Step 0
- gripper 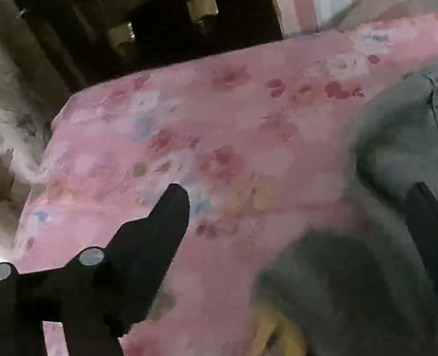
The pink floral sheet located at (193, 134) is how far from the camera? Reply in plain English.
Looking through the camera, the pink floral sheet located at (193, 134) is about 0.282m away.

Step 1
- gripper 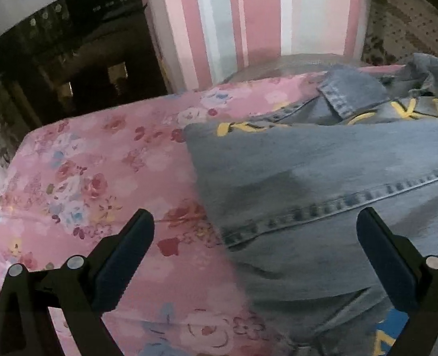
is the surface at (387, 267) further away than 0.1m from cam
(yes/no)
no

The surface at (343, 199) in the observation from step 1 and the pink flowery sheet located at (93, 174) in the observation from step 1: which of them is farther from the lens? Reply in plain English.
Of the surface at (343, 199) in the observation from step 1 and the pink flowery sheet located at (93, 174) in the observation from step 1, the more remote from the camera is the pink flowery sheet located at (93, 174) in the observation from step 1.

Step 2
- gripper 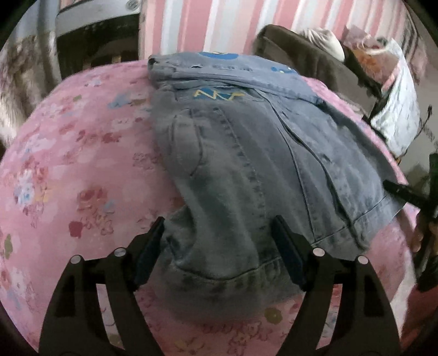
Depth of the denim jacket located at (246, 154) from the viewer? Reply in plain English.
From where the picture was taken, the denim jacket located at (246, 154) is about 0.156m away.

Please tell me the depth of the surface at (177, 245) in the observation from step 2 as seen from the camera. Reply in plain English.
Relative to the camera, the surface at (177, 245) in the observation from step 2 sits at a depth of 0.106m.

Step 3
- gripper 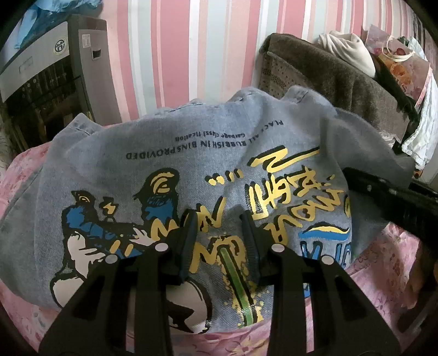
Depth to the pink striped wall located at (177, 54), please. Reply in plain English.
The pink striped wall located at (177, 54) sits 0.534m from the camera.

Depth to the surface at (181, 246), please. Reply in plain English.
The distance between the camera and the surface at (181, 246) comes out to 0.080m.

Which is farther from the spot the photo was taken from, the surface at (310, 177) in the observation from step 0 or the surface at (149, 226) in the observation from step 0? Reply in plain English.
Ranking the surface at (310, 177) in the observation from step 0 and the surface at (149, 226) in the observation from step 0 by depth, the farther comes out as the surface at (310, 177) in the observation from step 0.

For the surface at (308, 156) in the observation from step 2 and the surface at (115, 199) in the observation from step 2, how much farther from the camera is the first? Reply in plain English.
Relative to the camera, the surface at (308, 156) in the observation from step 2 is deeper than the surface at (115, 199) in the observation from step 2 by 0.049m.

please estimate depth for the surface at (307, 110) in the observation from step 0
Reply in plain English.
The distance from the camera to the surface at (307, 110) in the observation from step 0 is 0.254m.

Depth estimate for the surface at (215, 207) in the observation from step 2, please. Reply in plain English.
The depth of the surface at (215, 207) in the observation from step 2 is 0.120m.

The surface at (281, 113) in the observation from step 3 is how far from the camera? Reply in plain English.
Judging by eye, the surface at (281, 113) in the observation from step 3 is 0.177m from the camera.

